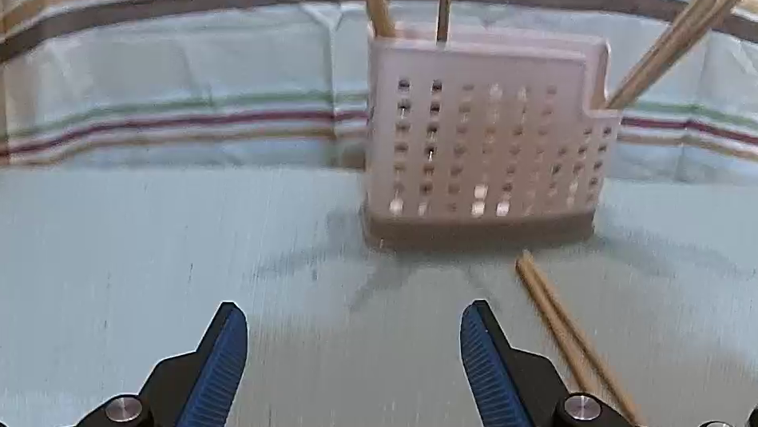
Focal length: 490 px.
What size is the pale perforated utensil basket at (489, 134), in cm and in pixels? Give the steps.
True span ≈ 15.0 cm
Edges: (490, 235), (496, 29)
Apparent span = sqrt((496 - 490)^2 + (235 - 29)^2) = 206 px
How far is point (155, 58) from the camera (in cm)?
50.5
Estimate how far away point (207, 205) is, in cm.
39.1
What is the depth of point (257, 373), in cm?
24.5
